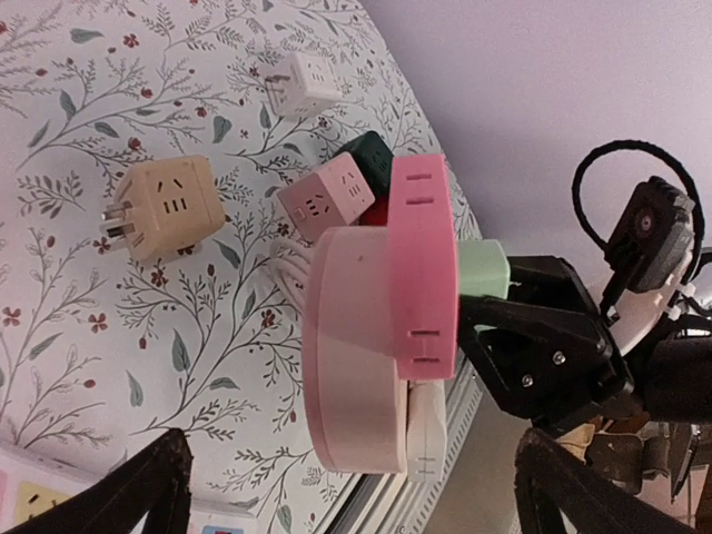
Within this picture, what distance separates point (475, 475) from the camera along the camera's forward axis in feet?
1.734

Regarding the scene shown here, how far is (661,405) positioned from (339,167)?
1.065 feet

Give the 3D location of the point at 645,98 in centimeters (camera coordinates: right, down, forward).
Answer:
(50.9, -28.3, 48.1)

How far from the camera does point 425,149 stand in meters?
0.634

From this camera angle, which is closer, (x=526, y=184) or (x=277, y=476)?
(x=277, y=476)

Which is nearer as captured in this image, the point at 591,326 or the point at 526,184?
the point at 591,326

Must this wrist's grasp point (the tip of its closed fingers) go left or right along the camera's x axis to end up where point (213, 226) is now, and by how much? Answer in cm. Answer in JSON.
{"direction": "left", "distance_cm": 9.3}

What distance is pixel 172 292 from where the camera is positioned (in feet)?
0.867

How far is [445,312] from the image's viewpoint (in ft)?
0.290

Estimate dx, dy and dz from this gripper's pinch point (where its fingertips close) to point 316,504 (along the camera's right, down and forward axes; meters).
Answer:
(-0.034, 0.177, 0.216)

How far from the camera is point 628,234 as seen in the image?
0.518ft

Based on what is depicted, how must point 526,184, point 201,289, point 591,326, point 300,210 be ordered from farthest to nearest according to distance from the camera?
point 526,184 → point 300,210 → point 201,289 → point 591,326

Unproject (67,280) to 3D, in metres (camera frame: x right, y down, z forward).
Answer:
(-0.191, 0.013, 0.205)

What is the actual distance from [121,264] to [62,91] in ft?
0.486

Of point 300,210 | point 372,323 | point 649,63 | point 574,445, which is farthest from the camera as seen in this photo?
point 574,445

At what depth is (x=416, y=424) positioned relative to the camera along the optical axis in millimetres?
135

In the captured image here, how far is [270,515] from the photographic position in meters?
0.272

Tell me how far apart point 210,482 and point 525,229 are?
71.4 centimetres

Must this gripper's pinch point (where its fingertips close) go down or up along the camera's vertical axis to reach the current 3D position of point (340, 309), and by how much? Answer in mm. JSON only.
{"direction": "up", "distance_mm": 39}

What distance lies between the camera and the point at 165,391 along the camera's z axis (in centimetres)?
24.1

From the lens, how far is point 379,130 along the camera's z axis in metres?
0.533

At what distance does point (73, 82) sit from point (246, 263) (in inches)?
8.52

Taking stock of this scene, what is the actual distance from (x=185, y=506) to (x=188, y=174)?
20.5 cm

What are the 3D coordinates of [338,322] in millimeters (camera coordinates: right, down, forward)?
(-4, 17, 108)

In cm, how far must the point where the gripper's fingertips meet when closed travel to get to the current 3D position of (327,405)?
1.9

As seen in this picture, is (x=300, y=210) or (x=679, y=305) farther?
(x=300, y=210)

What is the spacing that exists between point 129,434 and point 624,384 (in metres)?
0.300
